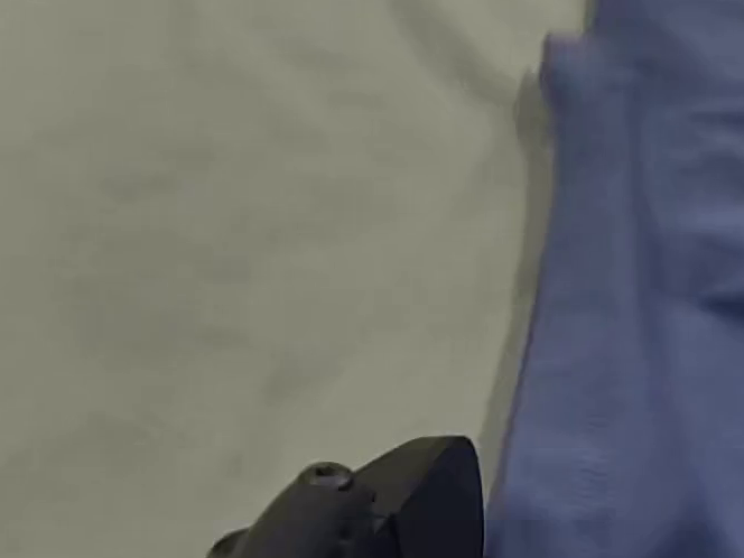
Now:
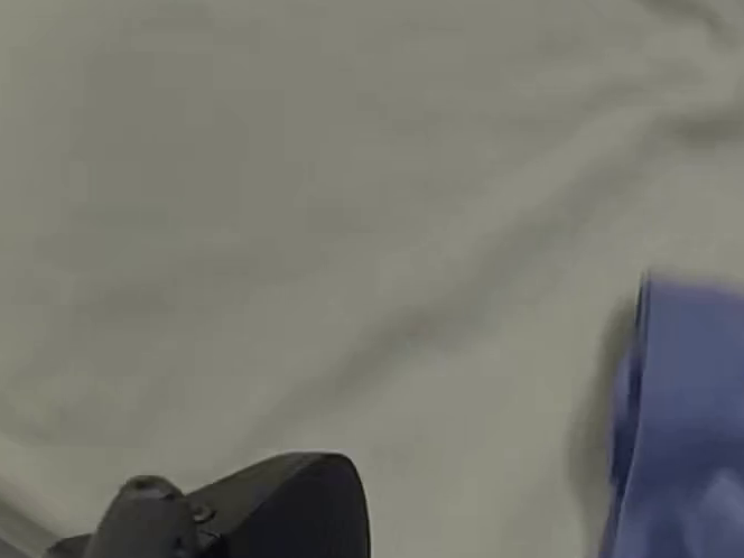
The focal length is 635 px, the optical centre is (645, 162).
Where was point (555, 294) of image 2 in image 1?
out of view
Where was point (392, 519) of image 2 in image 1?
out of view
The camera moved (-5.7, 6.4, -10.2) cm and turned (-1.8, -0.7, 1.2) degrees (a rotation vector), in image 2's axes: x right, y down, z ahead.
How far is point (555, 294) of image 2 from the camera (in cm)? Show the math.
In image 1: out of view, so can't triangulate
Depth by eye ≈ 20.5 cm
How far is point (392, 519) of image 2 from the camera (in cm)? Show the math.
In image 1: out of view, so can't triangulate
Depth by eye ≈ 14.7 cm
